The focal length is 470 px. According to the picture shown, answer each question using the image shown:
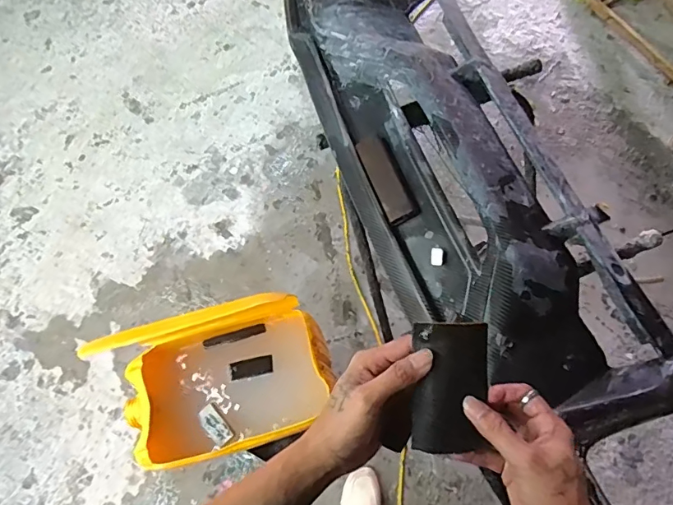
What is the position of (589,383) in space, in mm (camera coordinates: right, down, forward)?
(351, 182, 616)

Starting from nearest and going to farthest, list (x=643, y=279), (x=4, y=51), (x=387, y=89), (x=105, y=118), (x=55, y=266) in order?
(x=387, y=89)
(x=643, y=279)
(x=55, y=266)
(x=105, y=118)
(x=4, y=51)

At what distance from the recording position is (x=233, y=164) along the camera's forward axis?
1.825m

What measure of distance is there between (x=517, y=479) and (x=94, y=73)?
2285mm

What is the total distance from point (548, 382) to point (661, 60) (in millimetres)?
1894

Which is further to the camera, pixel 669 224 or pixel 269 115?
pixel 269 115

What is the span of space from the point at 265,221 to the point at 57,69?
3.992ft

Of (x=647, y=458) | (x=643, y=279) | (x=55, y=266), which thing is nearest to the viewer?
(x=647, y=458)

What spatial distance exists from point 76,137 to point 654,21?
2.522m

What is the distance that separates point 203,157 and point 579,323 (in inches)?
61.26

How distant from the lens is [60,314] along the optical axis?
168.1 centimetres

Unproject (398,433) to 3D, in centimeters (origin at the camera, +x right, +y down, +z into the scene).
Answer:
(5.8, 16.5, 42.1)

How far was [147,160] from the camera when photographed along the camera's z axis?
1.894 metres

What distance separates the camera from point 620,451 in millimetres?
1275

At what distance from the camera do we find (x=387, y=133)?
76.2 centimetres

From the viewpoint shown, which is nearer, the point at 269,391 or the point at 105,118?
the point at 269,391

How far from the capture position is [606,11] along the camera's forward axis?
193.3 centimetres

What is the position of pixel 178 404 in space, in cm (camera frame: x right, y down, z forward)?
(-33.7, 32.7, 104.3)

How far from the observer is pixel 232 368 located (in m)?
1.047

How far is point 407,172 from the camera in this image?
73.8 centimetres

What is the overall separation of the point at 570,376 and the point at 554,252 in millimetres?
175

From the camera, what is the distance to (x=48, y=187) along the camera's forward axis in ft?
6.323

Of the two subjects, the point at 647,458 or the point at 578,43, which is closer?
the point at 647,458
